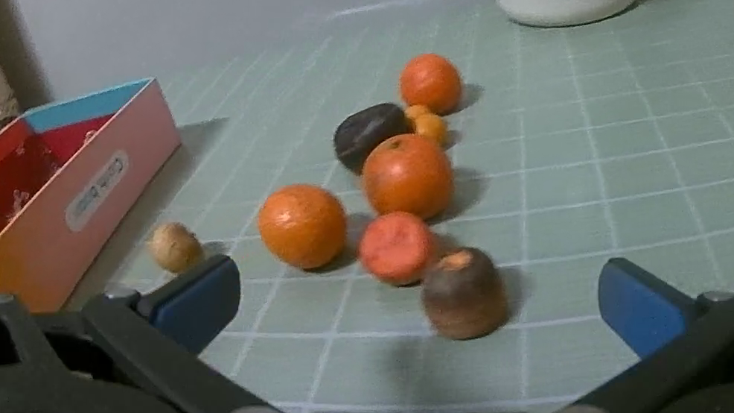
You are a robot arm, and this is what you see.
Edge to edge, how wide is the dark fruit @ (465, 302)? I'd put it at 0.029 meters.
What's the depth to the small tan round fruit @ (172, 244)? 0.256 meters from the camera.
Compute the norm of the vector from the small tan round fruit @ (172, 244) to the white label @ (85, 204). It's about 0.093 meters.
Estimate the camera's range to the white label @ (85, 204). It's about 0.297 meters away.
